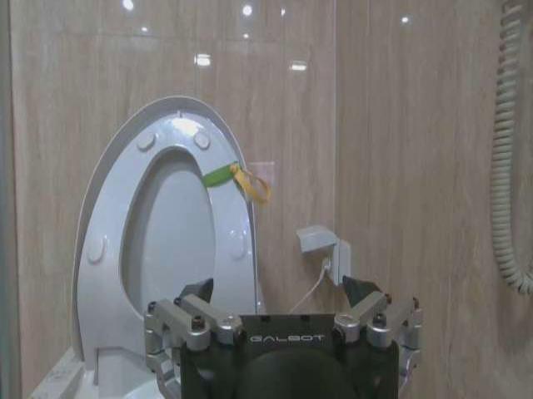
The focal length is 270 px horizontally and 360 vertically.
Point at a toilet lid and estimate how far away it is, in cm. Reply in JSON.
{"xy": [158, 233], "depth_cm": 63.3}
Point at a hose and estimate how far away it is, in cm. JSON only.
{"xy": [519, 278], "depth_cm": 29.1}
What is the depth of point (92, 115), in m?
0.884
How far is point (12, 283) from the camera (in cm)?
86.6
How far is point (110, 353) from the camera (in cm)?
57.8
